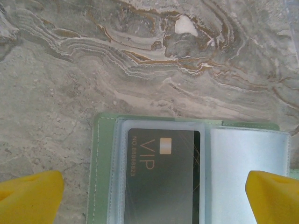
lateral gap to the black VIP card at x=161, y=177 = Right: 0.5 cm
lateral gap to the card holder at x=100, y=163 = Left: 3.6 cm
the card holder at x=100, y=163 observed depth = 12.2 cm
